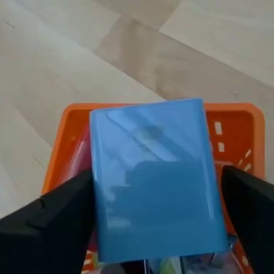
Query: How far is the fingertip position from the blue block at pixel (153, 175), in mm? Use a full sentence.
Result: The blue block at pixel (153, 175) is located 24 millimetres from the end effector's fingertips.
